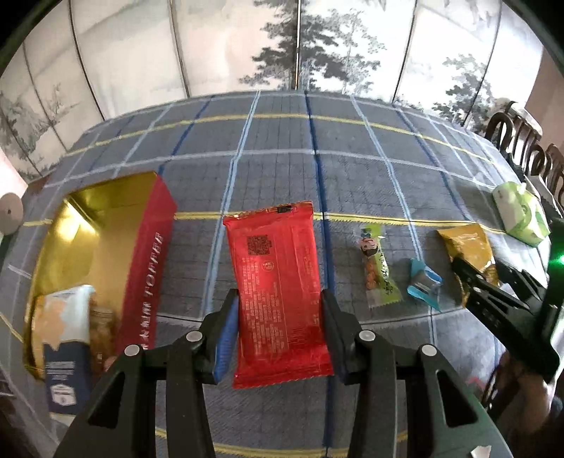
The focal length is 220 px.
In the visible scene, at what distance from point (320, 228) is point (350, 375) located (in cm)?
16.0

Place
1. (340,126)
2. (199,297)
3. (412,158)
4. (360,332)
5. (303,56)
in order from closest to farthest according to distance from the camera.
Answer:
1. (360,332)
2. (199,297)
3. (412,158)
4. (340,126)
5. (303,56)

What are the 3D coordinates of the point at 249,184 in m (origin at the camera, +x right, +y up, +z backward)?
(-0.036, 0.063, -0.241)

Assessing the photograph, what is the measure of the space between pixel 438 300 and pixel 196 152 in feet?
1.12

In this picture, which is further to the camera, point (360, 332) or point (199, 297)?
point (199, 297)

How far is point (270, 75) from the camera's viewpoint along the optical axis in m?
0.70

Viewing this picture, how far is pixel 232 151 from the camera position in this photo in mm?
275

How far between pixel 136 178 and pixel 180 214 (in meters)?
0.07

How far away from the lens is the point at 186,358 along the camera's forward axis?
0.06 m

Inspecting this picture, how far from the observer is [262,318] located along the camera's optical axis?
10.7 centimetres

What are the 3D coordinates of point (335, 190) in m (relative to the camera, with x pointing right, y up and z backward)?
(0.061, 0.055, -0.236)

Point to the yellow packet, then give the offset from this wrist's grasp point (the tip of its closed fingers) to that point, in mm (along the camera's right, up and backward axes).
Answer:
(465,242), offset (210, 31, -51)

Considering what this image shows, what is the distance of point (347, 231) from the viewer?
208 mm

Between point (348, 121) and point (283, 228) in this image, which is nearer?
point (283, 228)

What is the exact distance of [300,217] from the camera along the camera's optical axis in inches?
5.45

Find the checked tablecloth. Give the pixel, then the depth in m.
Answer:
(282,140), 0.288 m

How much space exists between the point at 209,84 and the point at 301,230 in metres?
0.96

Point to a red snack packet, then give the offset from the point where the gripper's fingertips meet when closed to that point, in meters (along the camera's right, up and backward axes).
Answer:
(271, 246), offset (-0.005, 0.031, 0.004)

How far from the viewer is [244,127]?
0.31 metres

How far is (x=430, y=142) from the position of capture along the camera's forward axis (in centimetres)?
31.9

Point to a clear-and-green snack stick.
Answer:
(379, 271)
